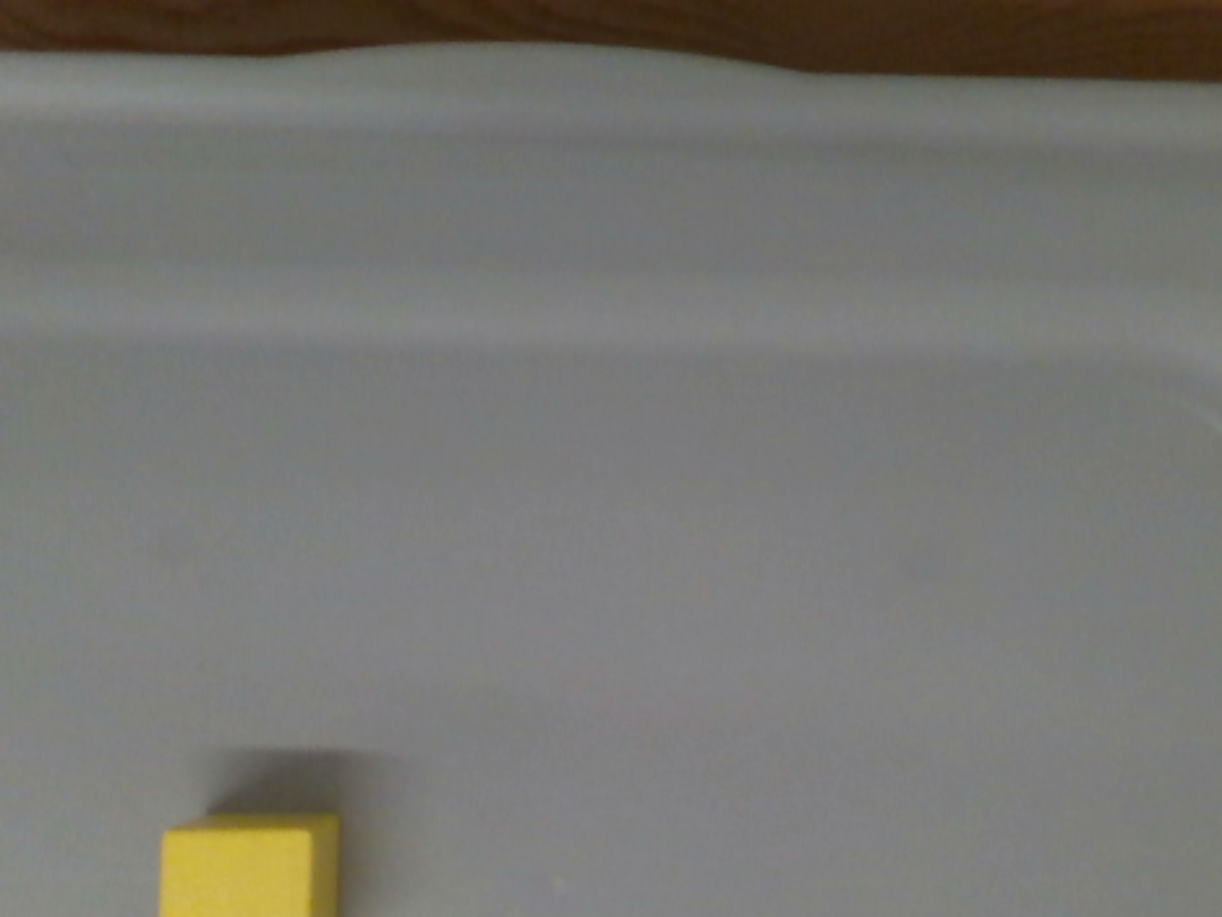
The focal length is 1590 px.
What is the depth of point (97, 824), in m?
0.510
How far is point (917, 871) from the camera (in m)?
0.515
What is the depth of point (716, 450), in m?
0.521
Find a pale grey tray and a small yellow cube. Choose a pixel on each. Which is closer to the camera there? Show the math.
Pale grey tray: at (667, 197), depth ~ 51.4 cm
Small yellow cube: at (249, 902), depth ~ 46.1 cm
Depths: 46.1 < 51.4
Closer to the camera: small yellow cube
